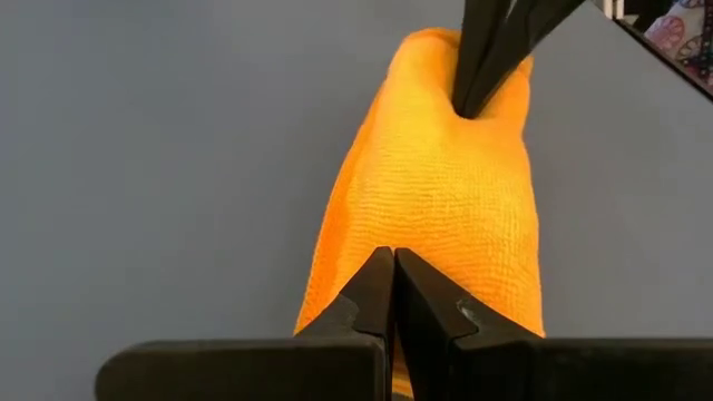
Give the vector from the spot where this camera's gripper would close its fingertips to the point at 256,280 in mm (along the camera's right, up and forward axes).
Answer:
(-48, -9, 23)

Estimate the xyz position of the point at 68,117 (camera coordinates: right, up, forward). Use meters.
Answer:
(-0.135, 0.040, 0.166)

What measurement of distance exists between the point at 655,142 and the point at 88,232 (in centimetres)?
30.0

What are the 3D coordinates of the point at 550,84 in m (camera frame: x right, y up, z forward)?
(0.128, 0.080, 0.240)

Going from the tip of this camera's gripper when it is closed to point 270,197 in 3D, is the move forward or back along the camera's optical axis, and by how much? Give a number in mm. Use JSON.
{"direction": "forward", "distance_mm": 46}

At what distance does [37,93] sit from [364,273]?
0.629 ft

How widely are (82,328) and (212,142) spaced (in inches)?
3.54

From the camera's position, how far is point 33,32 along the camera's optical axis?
0.198 meters

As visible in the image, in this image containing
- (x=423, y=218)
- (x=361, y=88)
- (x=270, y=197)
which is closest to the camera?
(x=423, y=218)

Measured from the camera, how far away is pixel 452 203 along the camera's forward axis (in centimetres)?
11.7

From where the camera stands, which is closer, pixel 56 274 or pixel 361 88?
pixel 56 274

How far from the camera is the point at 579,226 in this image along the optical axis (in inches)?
6.73

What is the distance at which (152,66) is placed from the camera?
19.4cm

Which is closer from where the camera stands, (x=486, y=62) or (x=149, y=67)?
(x=486, y=62)

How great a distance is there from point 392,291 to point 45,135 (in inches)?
6.81

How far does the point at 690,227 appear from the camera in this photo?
0.181 metres

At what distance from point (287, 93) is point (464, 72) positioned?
0.095 m

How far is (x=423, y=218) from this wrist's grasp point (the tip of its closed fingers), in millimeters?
18

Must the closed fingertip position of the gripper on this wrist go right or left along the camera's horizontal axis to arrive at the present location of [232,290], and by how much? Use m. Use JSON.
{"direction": "left", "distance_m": 0.056}

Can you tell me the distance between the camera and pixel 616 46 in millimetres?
285

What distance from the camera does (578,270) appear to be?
6.17 inches

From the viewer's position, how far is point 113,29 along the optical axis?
20.9 centimetres

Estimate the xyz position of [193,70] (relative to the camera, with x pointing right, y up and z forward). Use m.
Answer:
(-0.091, 0.073, 0.197)

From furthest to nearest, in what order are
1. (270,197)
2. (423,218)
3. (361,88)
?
1. (361,88)
2. (270,197)
3. (423,218)

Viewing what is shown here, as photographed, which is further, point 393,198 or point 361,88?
point 361,88

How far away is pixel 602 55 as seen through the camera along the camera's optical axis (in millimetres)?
273

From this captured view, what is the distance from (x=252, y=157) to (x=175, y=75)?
2.87 inches
